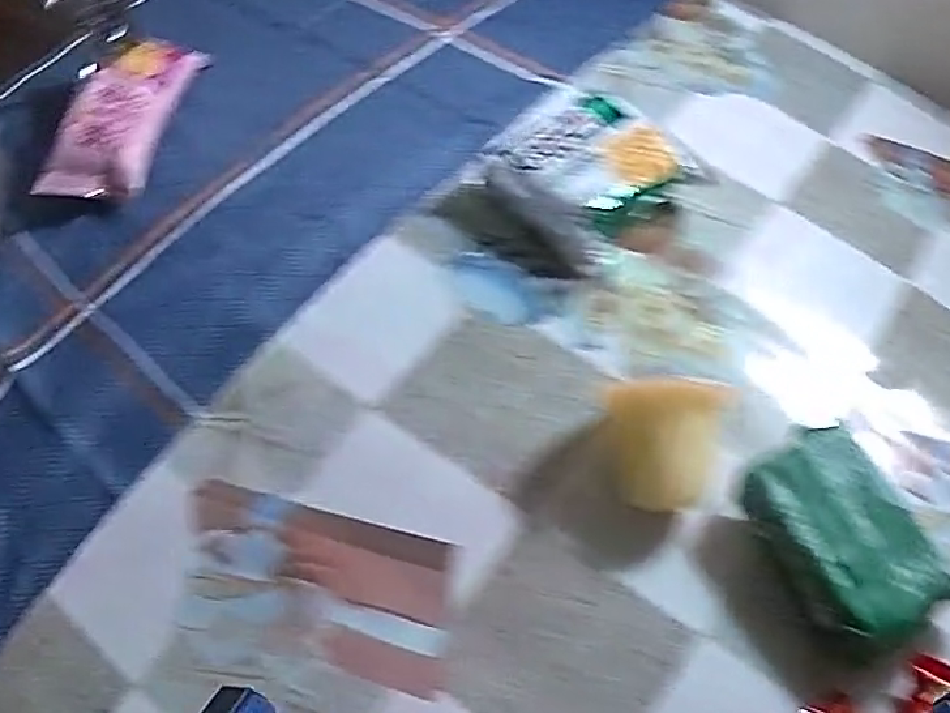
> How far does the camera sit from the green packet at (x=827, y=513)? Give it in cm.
around 24.3 centimeters
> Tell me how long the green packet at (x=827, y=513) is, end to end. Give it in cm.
around 7.2 centimeters
